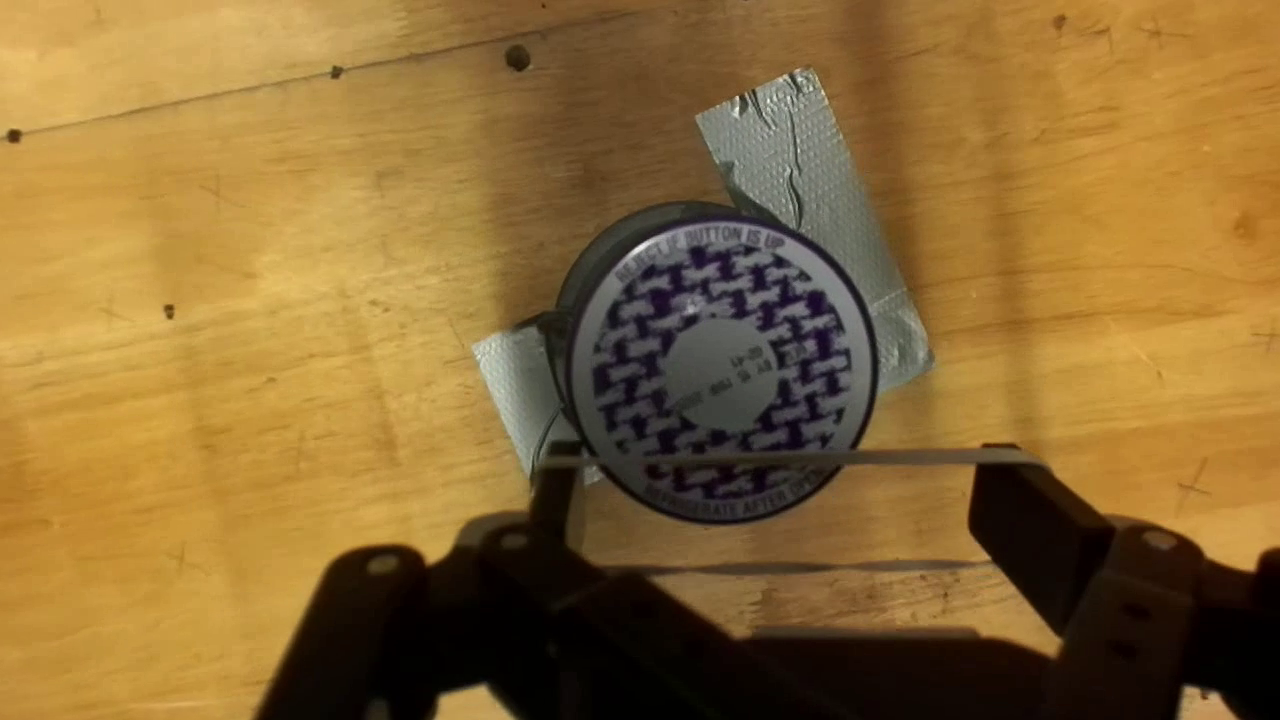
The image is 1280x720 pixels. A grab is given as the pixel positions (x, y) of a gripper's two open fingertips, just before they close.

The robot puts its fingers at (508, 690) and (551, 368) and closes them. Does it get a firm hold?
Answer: No

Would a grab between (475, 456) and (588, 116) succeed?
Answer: No

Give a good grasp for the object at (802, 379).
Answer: [[562, 454], [865, 262]]

